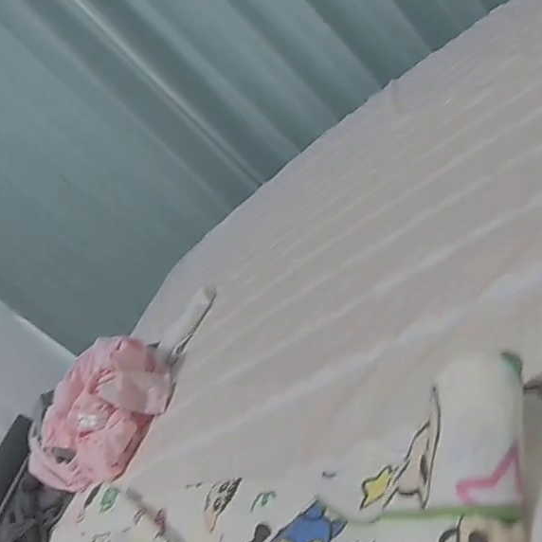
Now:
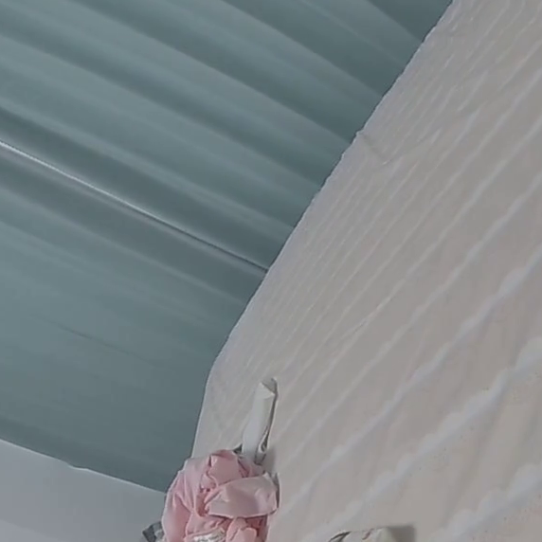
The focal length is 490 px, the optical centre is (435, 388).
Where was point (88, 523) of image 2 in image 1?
[14, 375]
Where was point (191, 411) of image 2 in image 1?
[148, 299]
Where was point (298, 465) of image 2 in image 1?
[195, 376]
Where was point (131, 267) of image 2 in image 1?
[134, 139]
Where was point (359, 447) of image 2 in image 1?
[247, 375]
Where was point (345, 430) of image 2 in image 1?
[244, 355]
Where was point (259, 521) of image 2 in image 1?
[144, 419]
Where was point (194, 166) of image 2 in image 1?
[227, 60]
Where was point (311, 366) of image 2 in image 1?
[249, 286]
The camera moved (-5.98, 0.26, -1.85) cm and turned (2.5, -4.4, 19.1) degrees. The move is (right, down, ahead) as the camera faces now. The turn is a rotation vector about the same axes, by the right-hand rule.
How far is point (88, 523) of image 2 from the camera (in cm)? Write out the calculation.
In image 1: (14, 375)
Lens distortion: too large to triangulate
Estimated depth: about 224.3 cm
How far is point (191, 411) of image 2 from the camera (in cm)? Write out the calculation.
In image 1: (148, 299)
Lens distortion: too large to triangulate
Estimated depth: about 215.6 cm
